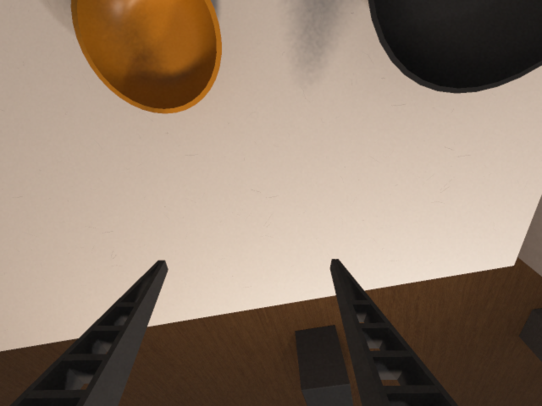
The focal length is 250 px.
So how far away from us is the bowl @ [151, 49] in this picture? (Unit: inches) It's 6.4 inches away.
Work out how far the spot at [153, 331] is from the camera's viewpoint. (Unit: inches) It's 57.2 inches away.
Estimate the real-world distance between the bowl @ [151, 49] and the spot at [411, 238]. (Unit: inches) approx 11.1 inches
